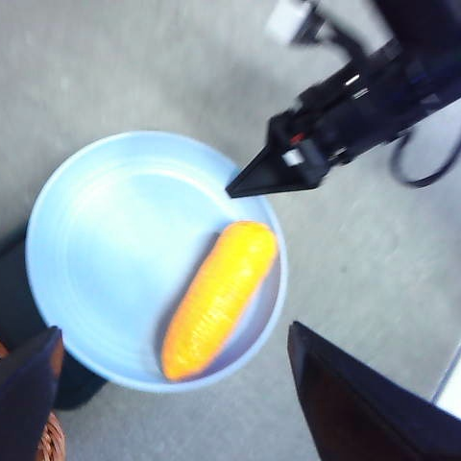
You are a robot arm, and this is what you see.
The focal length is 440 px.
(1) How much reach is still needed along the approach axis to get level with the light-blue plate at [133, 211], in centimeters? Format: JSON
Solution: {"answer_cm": 30.3}
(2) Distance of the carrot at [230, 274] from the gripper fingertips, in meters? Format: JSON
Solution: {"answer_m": 0.237}
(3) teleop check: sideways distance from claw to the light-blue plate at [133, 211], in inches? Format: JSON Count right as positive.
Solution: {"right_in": -1.8}
